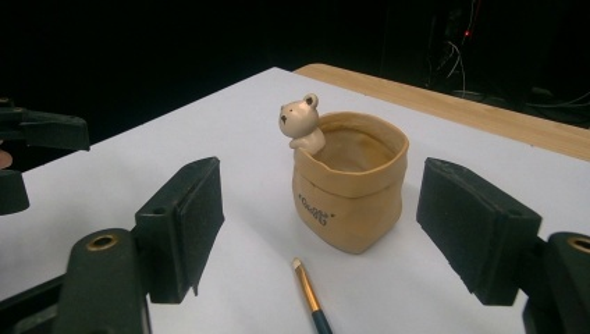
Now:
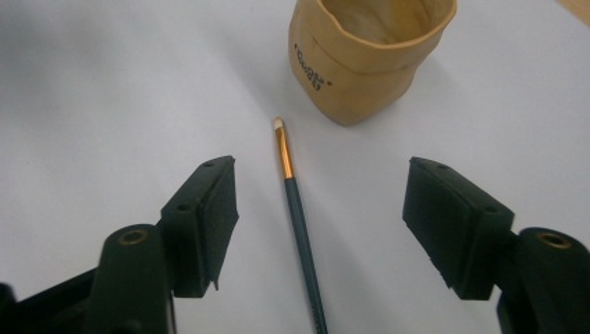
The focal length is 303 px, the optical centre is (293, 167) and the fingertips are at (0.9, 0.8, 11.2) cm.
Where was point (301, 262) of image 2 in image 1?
out of view
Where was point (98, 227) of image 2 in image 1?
out of view
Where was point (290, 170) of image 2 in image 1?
[315, 303]
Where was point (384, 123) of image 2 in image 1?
[393, 245]
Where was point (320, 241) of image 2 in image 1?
out of view
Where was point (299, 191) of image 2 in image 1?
[328, 322]
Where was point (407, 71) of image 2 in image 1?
[391, 191]
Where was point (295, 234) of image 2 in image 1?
out of view
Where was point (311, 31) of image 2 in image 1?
[308, 178]
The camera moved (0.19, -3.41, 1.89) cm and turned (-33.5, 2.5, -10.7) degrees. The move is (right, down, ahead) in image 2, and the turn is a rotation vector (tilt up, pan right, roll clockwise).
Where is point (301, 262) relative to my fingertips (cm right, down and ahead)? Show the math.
Match in image 1: out of view, so can't triangulate
Depth ≈ 17.3 cm
Right of the camera = (x - centre x) × depth / focal length = (301 - 293) × 17.3 / 303 = 0.5 cm
Down from the camera = (y - centre y) × depth / focal length = (262 - 167) × 17.3 / 303 = 5.4 cm
Offset = (right, down, depth) - fingertips = (0.5, 5.4, 17.3) - (0.9, 0.8, 11.2) = (-0.4, 4.6, 6.1) cm
Would closing now pinch that exact spot? no
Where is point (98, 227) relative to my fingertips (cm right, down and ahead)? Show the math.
Match in image 1: out of view, so can't triangulate
Depth ≈ 17.7 cm
Right of the camera = (x - centre x) × depth / focal length = (98 - 293) × 17.7 / 303 = -11.4 cm
Down from the camera = (y - centre y) × depth / focal length = (227 - 167) × 17.7 / 303 = 3.5 cm
Offset = (right, down, depth) - fingertips = (-11.4, 3.5, 17.7) - (0.9, 0.8, 11.2) = (-12.3, 2.7, 6.5) cm
Would closing now pinch that exact spot? no
